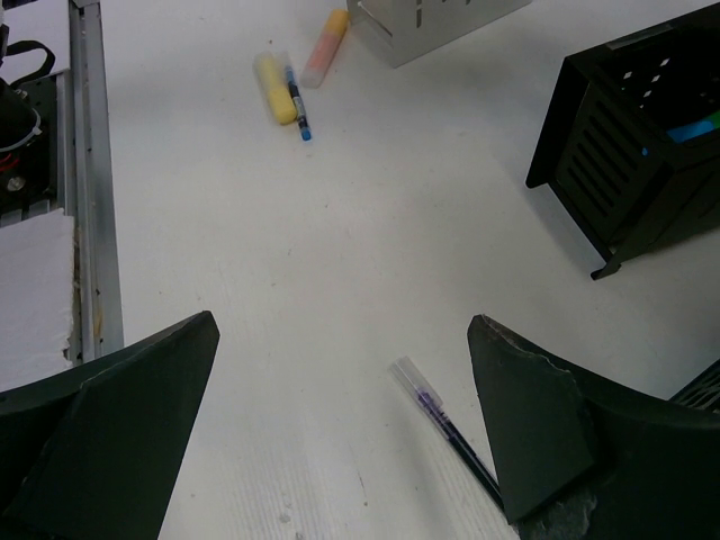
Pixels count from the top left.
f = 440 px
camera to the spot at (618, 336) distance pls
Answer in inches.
approximately 12.7 inches

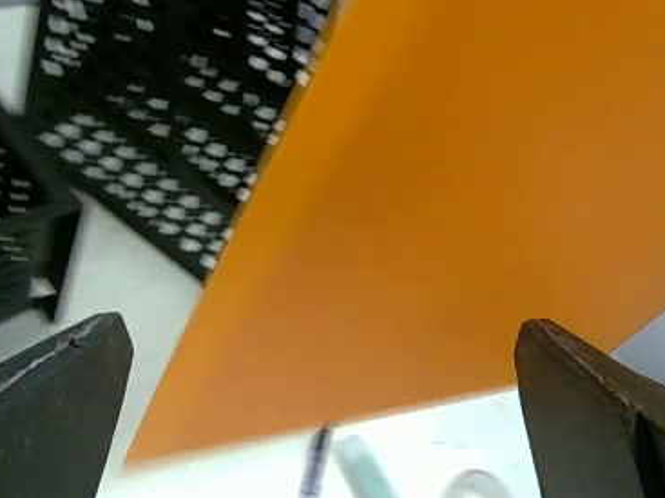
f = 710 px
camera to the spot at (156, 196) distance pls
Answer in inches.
approximately 22.8 inches

